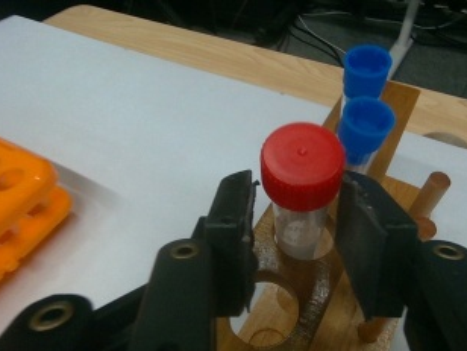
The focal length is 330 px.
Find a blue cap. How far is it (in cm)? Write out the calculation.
Pixel: (367, 60)
Edge pixels: (344, 72), (387, 72)
Span in the image = 387 − 344 = 43 px
Physical span ≈ 1.4 cm
Distance from the camera = focal length × physical span / span in the image = 330 × 1.4 / 43 = 10.7 cm
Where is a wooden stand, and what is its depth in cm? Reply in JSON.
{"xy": [305, 327], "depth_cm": 9.8}
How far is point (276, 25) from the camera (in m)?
1.540
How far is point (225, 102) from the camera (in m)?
0.306
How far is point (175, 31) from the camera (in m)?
0.438
